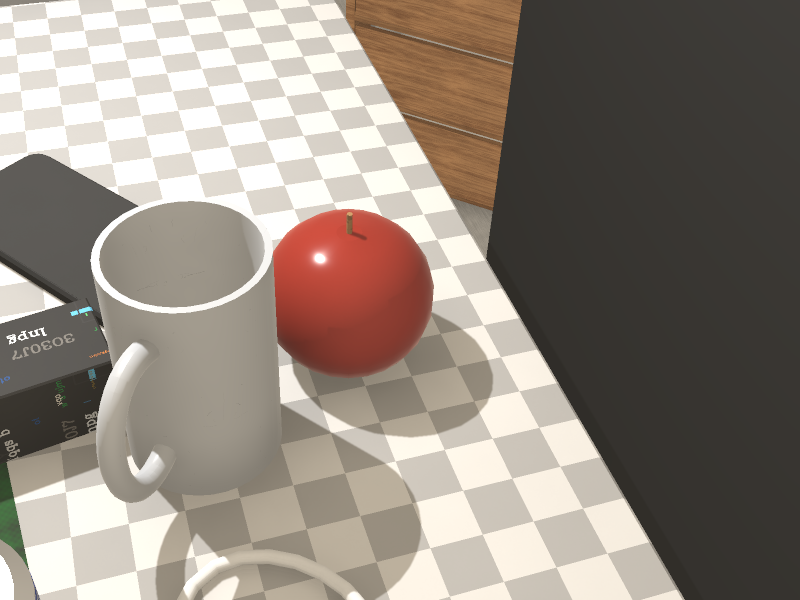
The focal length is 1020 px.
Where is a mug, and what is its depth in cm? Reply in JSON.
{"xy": [187, 353], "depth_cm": 36.7}
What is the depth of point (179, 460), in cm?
40.9
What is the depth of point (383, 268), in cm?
43.4
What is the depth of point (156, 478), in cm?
39.5
